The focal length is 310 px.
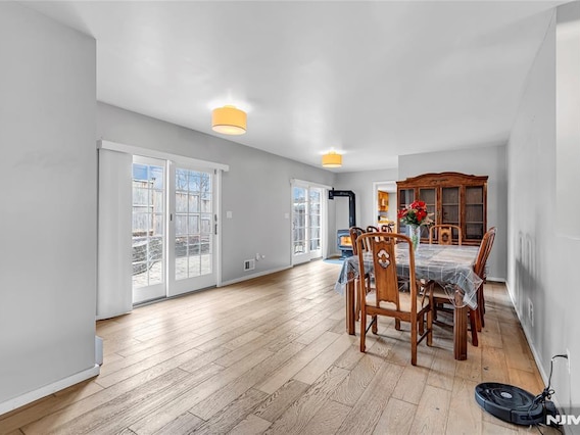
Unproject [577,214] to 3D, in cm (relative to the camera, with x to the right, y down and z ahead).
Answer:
(163, -1, 180)

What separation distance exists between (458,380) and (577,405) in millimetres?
770

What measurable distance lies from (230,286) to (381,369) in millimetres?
3086

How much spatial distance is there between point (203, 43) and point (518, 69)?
263cm

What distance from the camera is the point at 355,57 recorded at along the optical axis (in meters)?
2.42

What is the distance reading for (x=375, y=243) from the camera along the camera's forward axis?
236 cm

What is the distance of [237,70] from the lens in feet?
8.56

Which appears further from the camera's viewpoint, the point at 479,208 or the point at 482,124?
the point at 479,208

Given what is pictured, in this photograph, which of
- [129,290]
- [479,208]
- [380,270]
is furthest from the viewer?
[479,208]

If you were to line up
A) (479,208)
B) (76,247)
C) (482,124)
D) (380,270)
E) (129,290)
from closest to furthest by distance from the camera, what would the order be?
(76,247) → (380,270) → (129,290) → (482,124) → (479,208)

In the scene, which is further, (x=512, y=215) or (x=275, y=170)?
(x=275, y=170)

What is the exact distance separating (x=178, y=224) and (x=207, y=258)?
788 millimetres

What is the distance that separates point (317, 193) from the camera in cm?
809

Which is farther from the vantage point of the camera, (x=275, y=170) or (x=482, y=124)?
(x=275, y=170)

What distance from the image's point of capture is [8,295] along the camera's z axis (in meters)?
1.72

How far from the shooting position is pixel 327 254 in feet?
27.1

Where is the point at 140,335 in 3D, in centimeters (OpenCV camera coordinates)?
(-140, 111, 285)

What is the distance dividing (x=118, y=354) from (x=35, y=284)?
3.11ft

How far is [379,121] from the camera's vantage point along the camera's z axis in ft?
13.3

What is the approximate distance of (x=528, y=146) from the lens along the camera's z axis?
2.85 meters

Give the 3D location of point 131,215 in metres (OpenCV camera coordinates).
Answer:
(-1.85, -0.02, 3.53)

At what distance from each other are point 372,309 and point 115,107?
3443mm

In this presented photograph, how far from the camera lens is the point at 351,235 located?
352 centimetres
